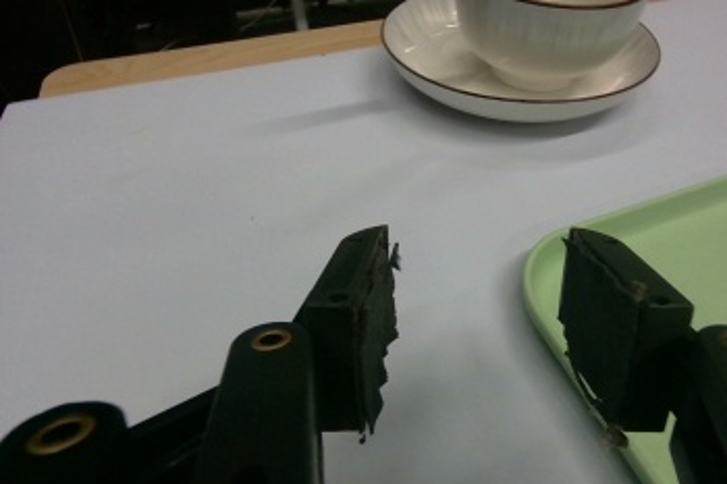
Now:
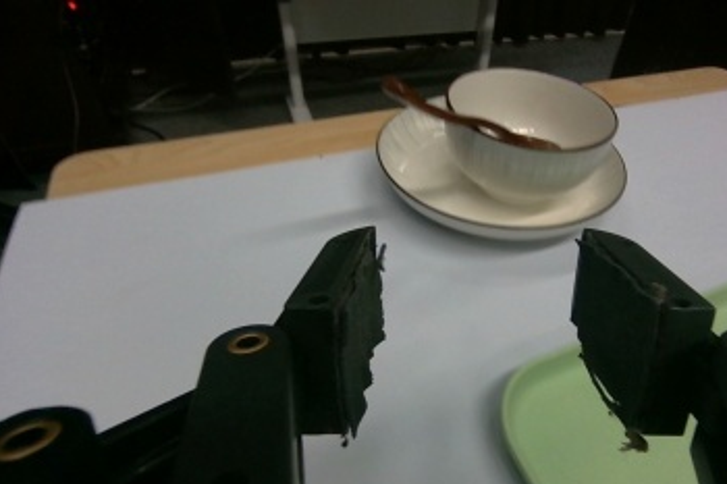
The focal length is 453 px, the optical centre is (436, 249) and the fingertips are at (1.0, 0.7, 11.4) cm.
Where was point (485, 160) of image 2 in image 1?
[501, 31]
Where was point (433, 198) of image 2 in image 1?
[445, 86]
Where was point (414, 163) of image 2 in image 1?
[423, 53]
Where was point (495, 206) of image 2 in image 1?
[514, 94]
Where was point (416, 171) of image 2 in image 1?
[426, 61]
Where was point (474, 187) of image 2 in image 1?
[492, 77]
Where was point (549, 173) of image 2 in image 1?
[573, 42]
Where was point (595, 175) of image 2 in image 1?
[624, 47]
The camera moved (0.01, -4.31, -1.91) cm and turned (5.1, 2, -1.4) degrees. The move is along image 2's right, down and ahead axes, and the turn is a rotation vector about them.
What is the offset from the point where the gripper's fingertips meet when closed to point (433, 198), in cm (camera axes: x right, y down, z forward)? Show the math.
In image 1: (445, 86)
Lens distortion: small
Without the rotation = (445, 86) rotated by (-5.1, -2, 1.4) degrees = (433, 130)
Parallax in y = 130 - 198 = -68 px
Pixels from centre = 130 - 249 = -119 px
Depth = (focal length * move down - pixels from centre * move ahead) / parallax = (453 * (-4.31) - (-119) * (-1.91)) / (-68) = (-1952.43 - 227.29) / (-68) = -2179.72 / (-68) = 32.1 cm
Right of the camera = (x - centre x) * depth / focal length = (433 - 436) * 32.1 / 453 = -0.2 cm
Down from the camera = (y - centre y) * depth / focal length = (198 - 249) * 32.1 / 453 = -3.6 cm
From the fingertips = (right, down, depth) - fingertips = (-0.2, -3.6, 32.1) - (1.0, 0.7, 11.4) = (-1.2, -4.3, 20.7) cm
Between the fingers? no
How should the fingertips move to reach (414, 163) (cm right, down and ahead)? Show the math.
In image 1: (423, 53)
Lens distortion: small
Without the rotation = (423, 53) rotated by (-5.1, -2, 1.4) degrees = (412, 99)
Parallax in y = 99 - 163 = -64 px
Pixels from centre = 99 - 249 = -150 px
Depth = (focal length * move down - pixels from centre * move ahead) / parallax = (453 * (-4.31) - (-150) * (-1.91)) / (-64) = (-1952.43 - 286.5) / (-64) = -2238.93 / (-64) = 35.0 cm
Right of the camera = (x - centre x) * depth / focal length = (414 - 436) * 35.0 / 453 = -1.7 cm
Down from the camera = (y - centre y) * depth / focal length = (163 - 249) * 35.0 / 453 = -6.6 cm
From the fingertips = (right, down, depth) - fingertips = (-1.7, -6.6, 35.0) - (1.0, 0.7, 11.4) = (-2.7, -7.3, 23.6) cm
Between the fingers? no
